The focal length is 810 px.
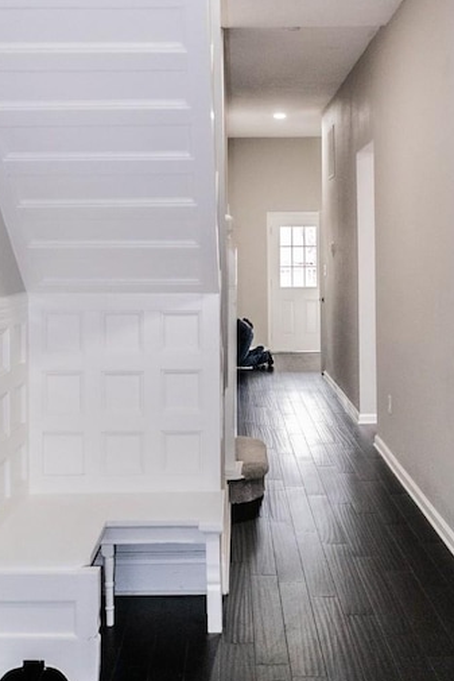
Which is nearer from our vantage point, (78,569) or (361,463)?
(78,569)

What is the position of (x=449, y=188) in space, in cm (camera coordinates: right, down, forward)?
(103, -71, 369)

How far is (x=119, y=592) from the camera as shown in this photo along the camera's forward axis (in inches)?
136

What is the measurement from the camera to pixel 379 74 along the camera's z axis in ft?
17.4

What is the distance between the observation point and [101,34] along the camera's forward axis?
2241 millimetres

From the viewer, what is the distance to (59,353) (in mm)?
3392

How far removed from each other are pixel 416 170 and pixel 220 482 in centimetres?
202

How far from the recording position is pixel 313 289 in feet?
36.1

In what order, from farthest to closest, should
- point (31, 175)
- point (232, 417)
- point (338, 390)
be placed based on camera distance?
1. point (338, 390)
2. point (232, 417)
3. point (31, 175)

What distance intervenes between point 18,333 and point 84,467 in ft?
2.09

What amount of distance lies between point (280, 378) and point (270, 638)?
234 inches

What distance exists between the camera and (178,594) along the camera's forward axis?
3453 mm

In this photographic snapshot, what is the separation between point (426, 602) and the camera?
131 inches

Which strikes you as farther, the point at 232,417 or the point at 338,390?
the point at 338,390

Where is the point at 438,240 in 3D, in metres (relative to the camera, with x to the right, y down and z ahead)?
(1.04, -0.49, 3.94)

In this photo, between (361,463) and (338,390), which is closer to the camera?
(361,463)

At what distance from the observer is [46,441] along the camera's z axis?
344cm

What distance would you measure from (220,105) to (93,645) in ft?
6.37

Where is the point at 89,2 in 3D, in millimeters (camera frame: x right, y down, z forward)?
(-381, -935, 2133)

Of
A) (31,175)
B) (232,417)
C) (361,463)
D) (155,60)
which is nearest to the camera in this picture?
(155,60)

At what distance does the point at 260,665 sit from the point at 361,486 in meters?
2.10

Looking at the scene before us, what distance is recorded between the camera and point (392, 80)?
192 inches

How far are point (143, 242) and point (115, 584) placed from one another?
4.64 feet
